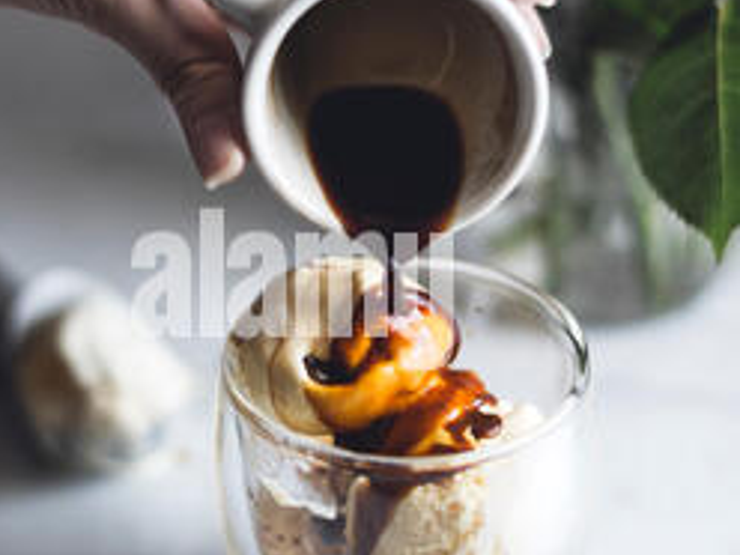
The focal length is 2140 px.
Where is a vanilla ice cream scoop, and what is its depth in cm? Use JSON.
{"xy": [93, 377], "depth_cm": 56.9}
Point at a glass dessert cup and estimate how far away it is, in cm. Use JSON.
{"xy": [416, 526], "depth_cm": 46.2}
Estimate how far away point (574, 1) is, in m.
0.567
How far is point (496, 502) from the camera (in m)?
0.467
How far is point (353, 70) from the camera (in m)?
0.468
